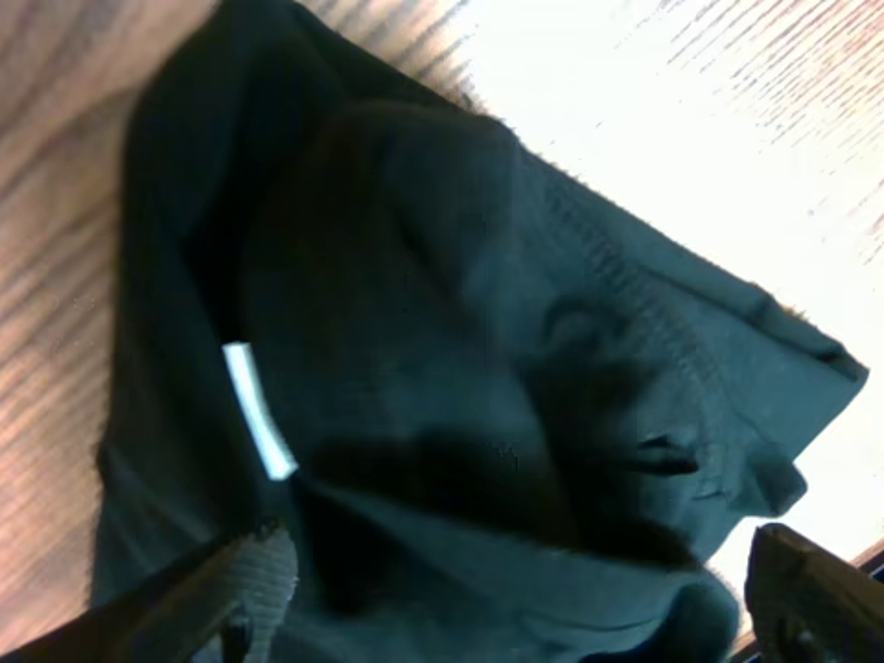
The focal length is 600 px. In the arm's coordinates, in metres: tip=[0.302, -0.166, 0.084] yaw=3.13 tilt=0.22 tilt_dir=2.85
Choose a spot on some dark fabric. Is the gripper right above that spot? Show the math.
Dark fabric: at (553, 398)
Spot straight below the gripper: (495, 465)
Gap right in the picture ≈ 0.022 m
Gap up in the picture ≈ -0.017 m, after correcting for the viewing angle (in raw pixels, the point is above the landing spot)
Picture right, in the arm's axes = (cos(yaw), sin(yaw)) = (cos(3.13), sin(3.13)) = (-1.000, 0.012)
Picture up, in the arm's axes = (-sin(yaw), cos(yaw)) = (-0.012, -1.000)
Move = gap right · picture right + gap up · picture up = 0.022 · (-1.000, 0.012) + (-0.017) · (-0.012, -1.000) = (-0.022, 0.017) m
New position = tip + move = (0.302, -0.166) + (-0.022, 0.017) = (0.280, -0.149) m
Length of the move = √((-0.022)² + 0.017²) = 0.028 m
Lined up (within 0.02 m)? 0.028 ≥ 0.02, so no
